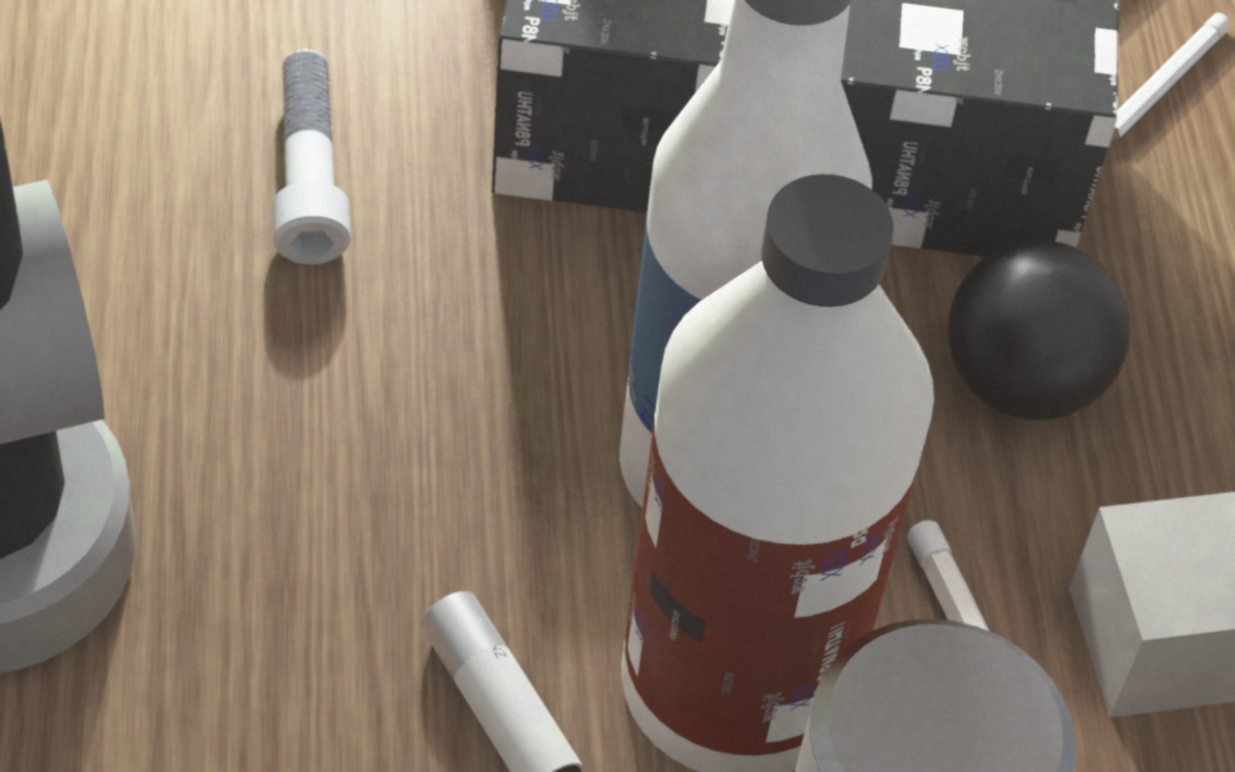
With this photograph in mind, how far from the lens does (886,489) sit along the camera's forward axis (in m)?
0.702

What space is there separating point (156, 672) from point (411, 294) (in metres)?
0.158

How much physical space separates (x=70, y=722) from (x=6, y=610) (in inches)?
1.62

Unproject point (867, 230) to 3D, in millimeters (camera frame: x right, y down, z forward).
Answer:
(59, -37, 658)

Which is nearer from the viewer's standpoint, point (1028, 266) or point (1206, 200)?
point (1028, 266)

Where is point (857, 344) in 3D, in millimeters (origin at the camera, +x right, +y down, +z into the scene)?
(58, -10, 675)

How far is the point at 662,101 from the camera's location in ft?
2.907

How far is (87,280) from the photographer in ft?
2.955

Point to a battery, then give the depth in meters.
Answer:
(496, 687), 0.803 meters

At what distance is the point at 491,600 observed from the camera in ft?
2.759

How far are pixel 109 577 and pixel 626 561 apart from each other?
0.510 ft

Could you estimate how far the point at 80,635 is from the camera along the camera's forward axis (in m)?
0.818

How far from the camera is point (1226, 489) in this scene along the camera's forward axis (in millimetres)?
882

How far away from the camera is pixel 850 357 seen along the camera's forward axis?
2.215 feet

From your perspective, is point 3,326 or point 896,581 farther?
point 896,581

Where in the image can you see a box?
(918, 82)

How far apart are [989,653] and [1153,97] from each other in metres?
0.331

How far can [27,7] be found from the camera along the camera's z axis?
38.09 inches

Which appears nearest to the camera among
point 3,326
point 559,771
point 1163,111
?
point 3,326
